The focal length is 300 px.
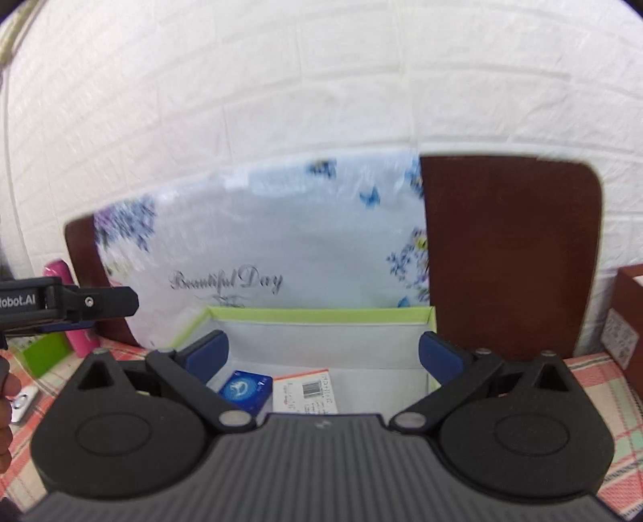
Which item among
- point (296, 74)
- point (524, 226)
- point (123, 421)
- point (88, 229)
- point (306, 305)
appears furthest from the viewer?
point (88, 229)

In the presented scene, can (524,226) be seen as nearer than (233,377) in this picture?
Yes

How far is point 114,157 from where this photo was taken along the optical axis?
1.166 feet

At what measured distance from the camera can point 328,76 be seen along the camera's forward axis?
0.851 feet

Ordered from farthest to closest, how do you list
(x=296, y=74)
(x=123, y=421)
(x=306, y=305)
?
(x=306, y=305) → (x=296, y=74) → (x=123, y=421)

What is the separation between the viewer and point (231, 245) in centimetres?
32.7

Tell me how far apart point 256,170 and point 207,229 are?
92 millimetres

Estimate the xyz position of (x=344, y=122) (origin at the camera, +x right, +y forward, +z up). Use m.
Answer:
(0.022, 0.274, 0.139)

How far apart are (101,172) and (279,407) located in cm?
44.1

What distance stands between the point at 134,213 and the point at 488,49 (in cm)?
47.0

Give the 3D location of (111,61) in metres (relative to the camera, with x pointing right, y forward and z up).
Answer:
(-0.328, 0.296, 0.312)

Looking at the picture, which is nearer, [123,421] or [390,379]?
[123,421]

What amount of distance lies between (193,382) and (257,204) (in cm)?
25.2

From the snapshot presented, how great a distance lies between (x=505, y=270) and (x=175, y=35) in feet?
1.58

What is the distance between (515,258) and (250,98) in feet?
1.06

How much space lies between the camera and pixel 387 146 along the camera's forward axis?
27.3 centimetres

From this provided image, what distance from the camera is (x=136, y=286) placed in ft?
1.30

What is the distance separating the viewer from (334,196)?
281 mm

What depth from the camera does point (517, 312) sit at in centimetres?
27.2

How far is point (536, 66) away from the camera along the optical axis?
197mm

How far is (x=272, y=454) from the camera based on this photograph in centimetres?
4.6

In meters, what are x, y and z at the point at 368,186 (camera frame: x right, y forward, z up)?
(0.042, 0.270, 0.070)

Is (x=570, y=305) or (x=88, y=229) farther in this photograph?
(x=88, y=229)
